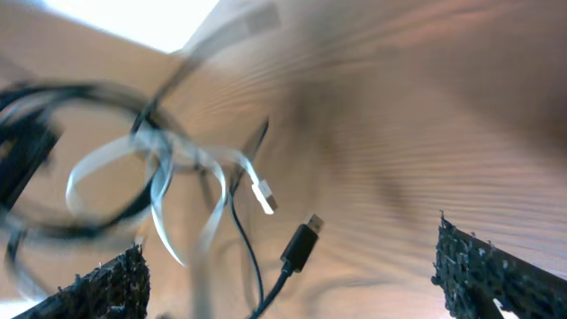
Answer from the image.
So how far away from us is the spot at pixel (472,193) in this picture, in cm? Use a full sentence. The spot at pixel (472,193) appears at a camera distance of 18.0 centimeters.
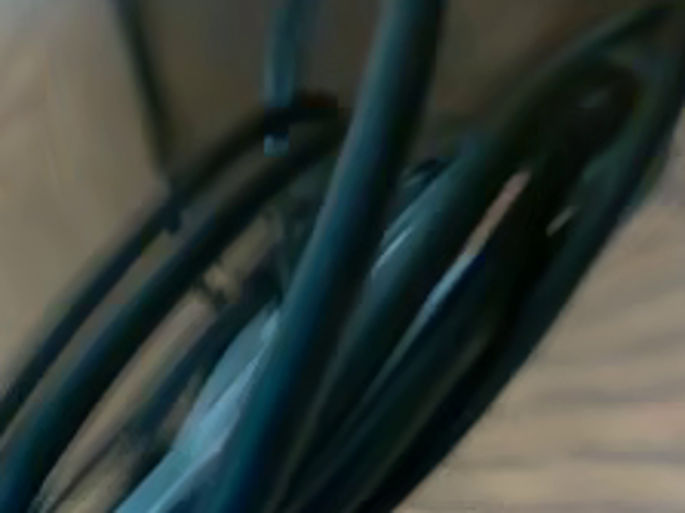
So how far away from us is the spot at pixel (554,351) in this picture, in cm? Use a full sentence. The spot at pixel (554,351) appears at a camera distance of 18.4 centimeters.
